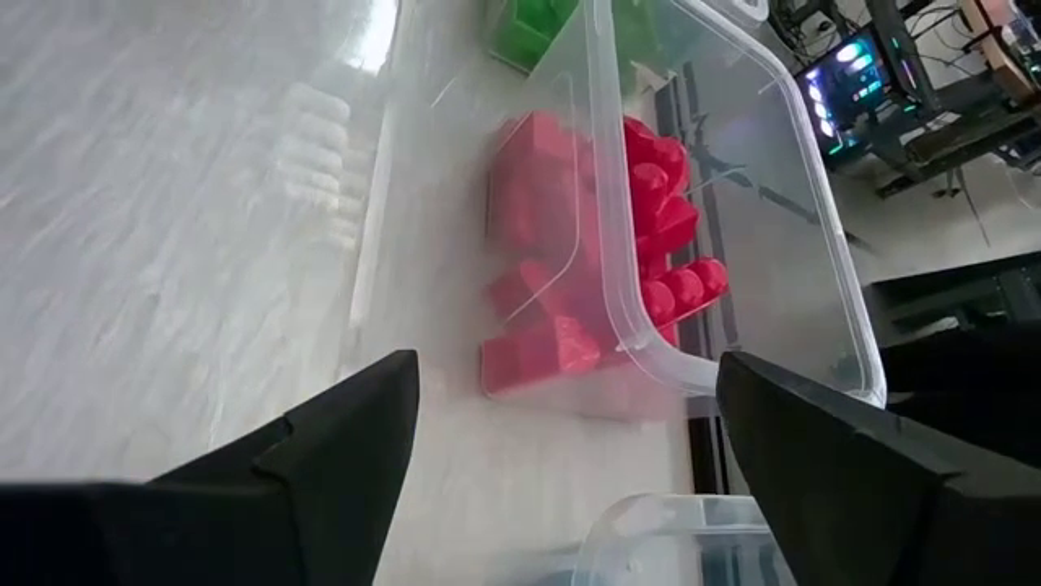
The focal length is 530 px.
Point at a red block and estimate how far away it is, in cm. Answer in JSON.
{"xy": [550, 350], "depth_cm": 27.6}
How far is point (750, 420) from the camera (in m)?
0.095
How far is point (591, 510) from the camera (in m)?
0.329
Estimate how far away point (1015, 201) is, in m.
3.814
